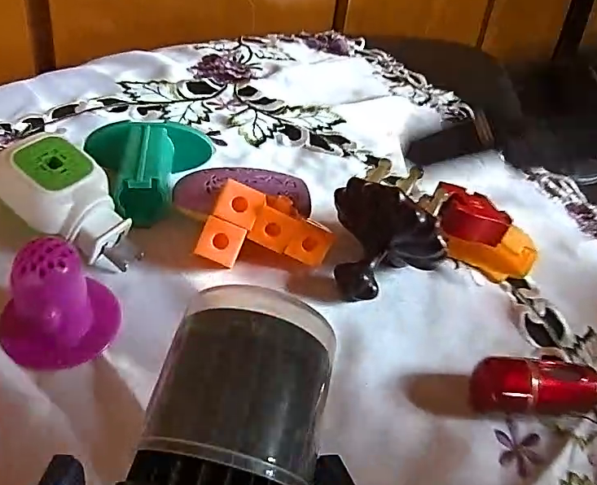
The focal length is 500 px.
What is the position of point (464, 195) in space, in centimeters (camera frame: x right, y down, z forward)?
(8.9, -2.7, 25.7)

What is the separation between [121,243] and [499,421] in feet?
0.675

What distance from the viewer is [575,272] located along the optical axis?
311 millimetres

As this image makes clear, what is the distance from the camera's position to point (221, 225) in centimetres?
23.6

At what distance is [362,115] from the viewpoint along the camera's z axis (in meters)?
0.411

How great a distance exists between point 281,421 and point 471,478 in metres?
0.127

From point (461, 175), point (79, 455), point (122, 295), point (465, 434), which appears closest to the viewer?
point (79, 455)

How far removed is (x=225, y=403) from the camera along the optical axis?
3.93 inches

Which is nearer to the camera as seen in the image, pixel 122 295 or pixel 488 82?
pixel 122 295

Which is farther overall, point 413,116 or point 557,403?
point 413,116

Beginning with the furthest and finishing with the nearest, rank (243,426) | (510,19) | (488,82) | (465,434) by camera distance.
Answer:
1. (510,19)
2. (488,82)
3. (465,434)
4. (243,426)

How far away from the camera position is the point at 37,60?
433 millimetres

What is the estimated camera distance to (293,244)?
248mm

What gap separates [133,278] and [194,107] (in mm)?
185

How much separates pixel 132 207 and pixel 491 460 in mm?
214

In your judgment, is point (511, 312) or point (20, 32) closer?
point (511, 312)

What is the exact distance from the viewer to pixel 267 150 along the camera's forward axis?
13.50 inches

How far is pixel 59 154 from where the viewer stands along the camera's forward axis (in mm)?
233

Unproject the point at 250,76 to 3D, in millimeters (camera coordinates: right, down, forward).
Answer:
(-37, -150, 431)

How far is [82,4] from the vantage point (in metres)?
0.427

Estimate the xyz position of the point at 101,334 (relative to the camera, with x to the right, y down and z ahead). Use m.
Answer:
(-0.084, 0.039, 0.201)

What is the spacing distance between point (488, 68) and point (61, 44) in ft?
1.729

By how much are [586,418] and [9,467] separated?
0.267 meters
